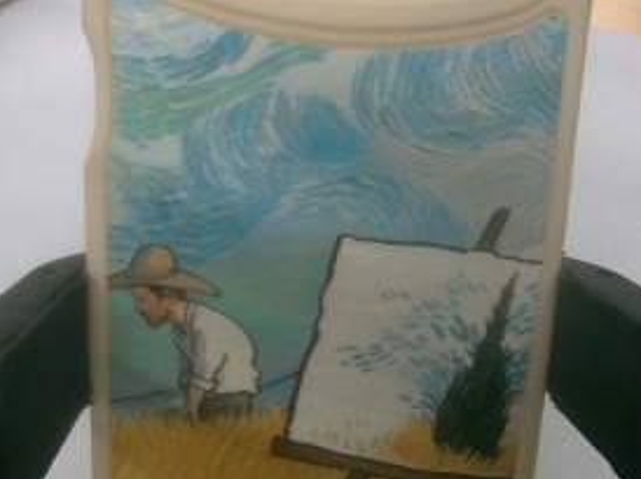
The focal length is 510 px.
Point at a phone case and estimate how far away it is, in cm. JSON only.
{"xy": [328, 171], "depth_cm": 7.0}
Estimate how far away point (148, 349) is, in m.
0.076
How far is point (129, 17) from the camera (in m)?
0.069
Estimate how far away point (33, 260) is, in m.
0.205
